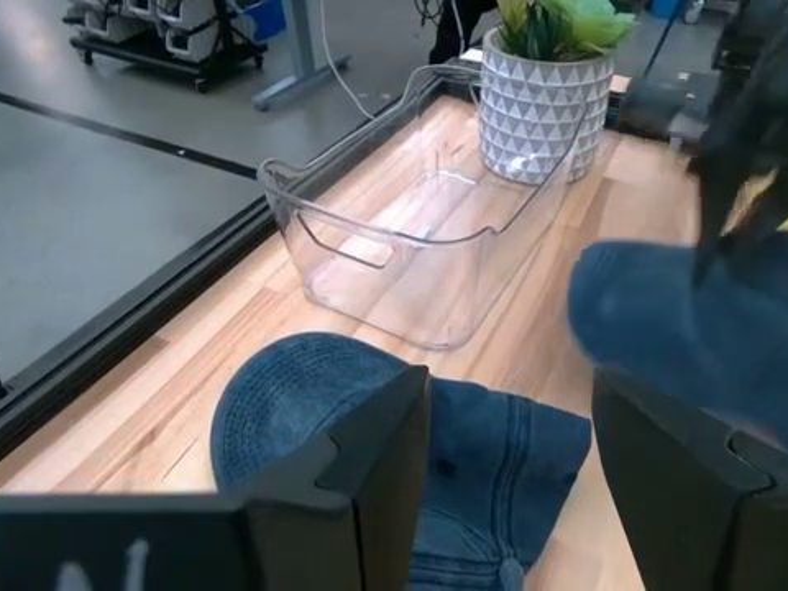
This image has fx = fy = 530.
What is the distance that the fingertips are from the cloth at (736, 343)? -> Around 9.9 inches, I'd say.
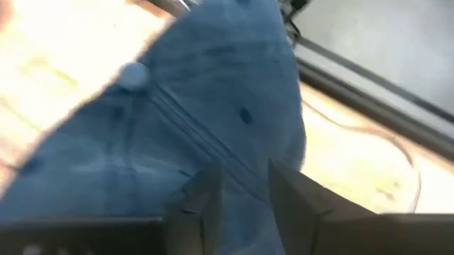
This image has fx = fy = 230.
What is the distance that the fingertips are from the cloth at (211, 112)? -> Around 1.4 inches, I'd say.
